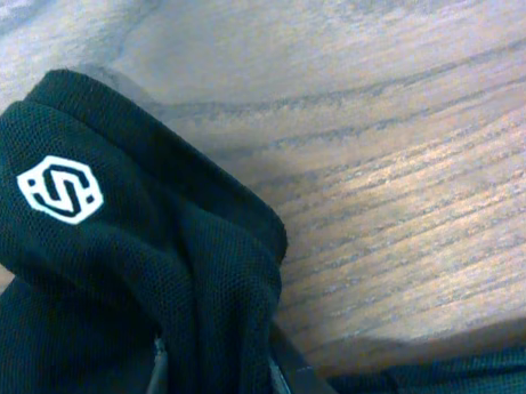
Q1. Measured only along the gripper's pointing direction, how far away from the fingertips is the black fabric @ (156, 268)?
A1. 1.1 centimetres.

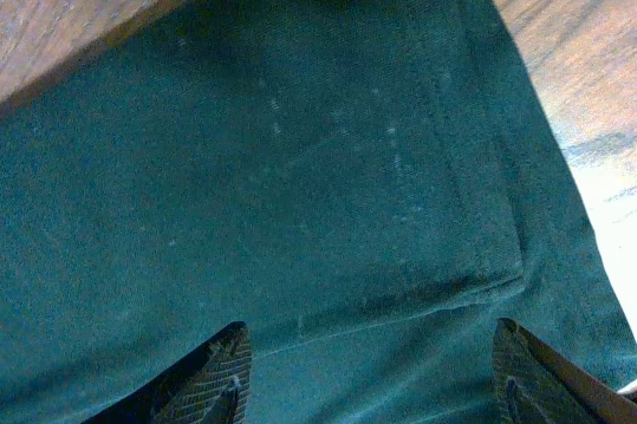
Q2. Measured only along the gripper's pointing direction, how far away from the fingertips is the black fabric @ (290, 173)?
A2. 7.7 centimetres.

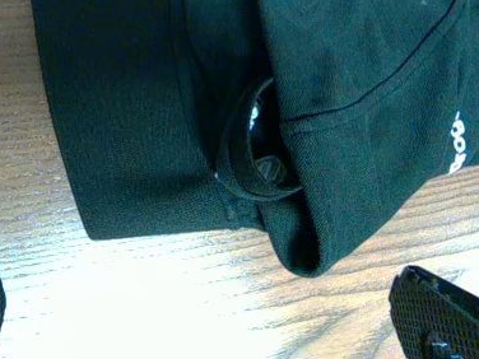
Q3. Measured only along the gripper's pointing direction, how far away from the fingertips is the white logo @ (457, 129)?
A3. 13.3 centimetres.

